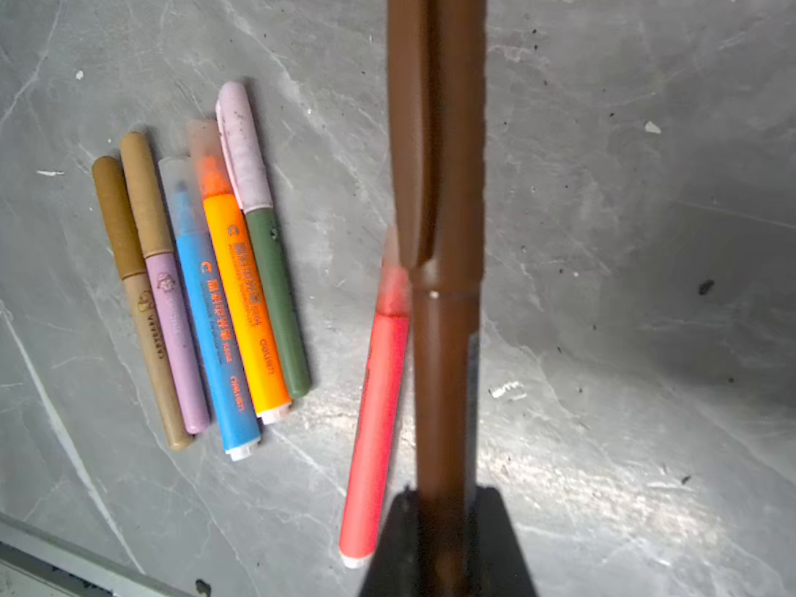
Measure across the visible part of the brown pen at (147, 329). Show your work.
Real size: about 13.9 cm
Edges: (102, 156), (179, 450)
Size in pixels = sqrt((179 - 102)^2 + (450 - 156)^2) = 304 px
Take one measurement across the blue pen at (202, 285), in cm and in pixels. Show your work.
Real size: about 13.2 cm
Edges: (170, 158), (245, 456)
Size in pixels = sqrt((245 - 170)^2 + (456 - 158)^2) = 307 px
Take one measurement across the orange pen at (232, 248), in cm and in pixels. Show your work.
Real size: about 13.2 cm
Edges: (200, 120), (276, 420)
Size in pixels = sqrt((276 - 200)^2 + (420 - 120)^2) = 309 px
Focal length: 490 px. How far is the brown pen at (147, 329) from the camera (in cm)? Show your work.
Depth = focal length * real size / size in pixels = 490 * 13.9 / 304 = 22.4 cm
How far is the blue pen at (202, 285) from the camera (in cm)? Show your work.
Depth = focal length * real size / size in pixels = 490 * 13.2 / 307 = 21.1 cm
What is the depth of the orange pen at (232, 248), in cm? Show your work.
Depth = focal length * real size / size in pixels = 490 * 13.2 / 309 = 20.9 cm
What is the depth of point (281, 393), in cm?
21.5
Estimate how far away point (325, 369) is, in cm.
22.1
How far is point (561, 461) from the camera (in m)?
0.196
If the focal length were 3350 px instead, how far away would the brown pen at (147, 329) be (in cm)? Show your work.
Depth = focal length * real size / size in pixels = 3350 * 13.9 / 304 = 153.2 cm
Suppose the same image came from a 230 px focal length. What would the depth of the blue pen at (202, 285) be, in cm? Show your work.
Depth = focal length * real size / size in pixels = 230 * 13.2 / 307 = 9.9 cm
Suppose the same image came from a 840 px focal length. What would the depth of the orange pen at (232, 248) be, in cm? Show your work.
Depth = focal length * real size / size in pixels = 840 * 13.2 / 309 = 35.9 cm
